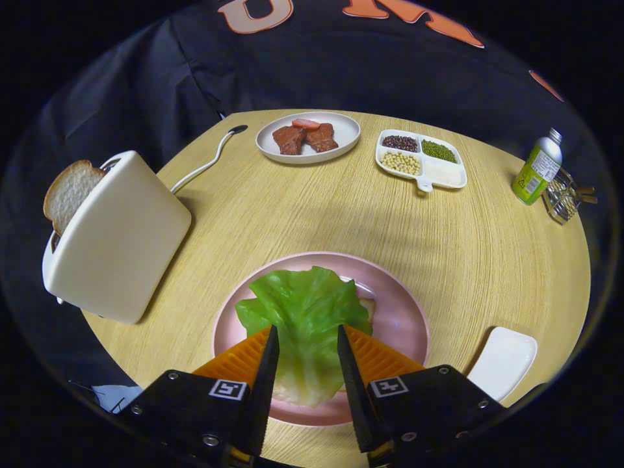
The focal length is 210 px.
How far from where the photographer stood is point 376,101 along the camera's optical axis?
1.616 ft

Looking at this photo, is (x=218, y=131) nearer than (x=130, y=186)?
No

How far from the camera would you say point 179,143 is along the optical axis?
2.382 feet

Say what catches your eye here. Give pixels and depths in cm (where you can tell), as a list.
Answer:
- white tray (504, 361)
- counter (275, 208): 30.2 cm
- toaster (116, 237)
- leafy greens (304, 311): 15.1 cm
- bread (369, 306)
- divided bean dish (422, 159): 30.1 cm

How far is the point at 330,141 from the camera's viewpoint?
1.159ft

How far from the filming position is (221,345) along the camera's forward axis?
165mm

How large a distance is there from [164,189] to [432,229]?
35.4 centimetres

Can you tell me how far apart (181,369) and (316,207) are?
31.4 cm

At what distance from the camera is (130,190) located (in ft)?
0.55

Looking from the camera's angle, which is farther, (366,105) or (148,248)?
(366,105)

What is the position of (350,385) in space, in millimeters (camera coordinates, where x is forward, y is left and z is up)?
(76, -19, -83)

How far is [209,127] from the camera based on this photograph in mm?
772

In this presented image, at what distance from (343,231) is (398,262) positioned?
0.266ft

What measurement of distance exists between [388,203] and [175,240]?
305 mm

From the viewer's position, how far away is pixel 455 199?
268 mm

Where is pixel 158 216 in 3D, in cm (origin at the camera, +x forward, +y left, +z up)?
(22.1, 19.4, 2.8)

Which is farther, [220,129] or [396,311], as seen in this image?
[220,129]

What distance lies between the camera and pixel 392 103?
0.47 m
